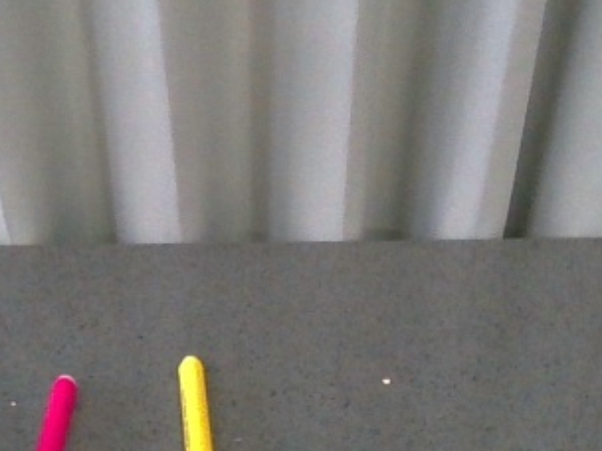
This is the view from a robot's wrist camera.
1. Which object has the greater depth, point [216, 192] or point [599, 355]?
point [216, 192]
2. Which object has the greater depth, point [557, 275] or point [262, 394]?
point [557, 275]
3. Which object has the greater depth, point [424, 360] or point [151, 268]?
point [151, 268]
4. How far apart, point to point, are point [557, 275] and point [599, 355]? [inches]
4
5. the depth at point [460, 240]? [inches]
27
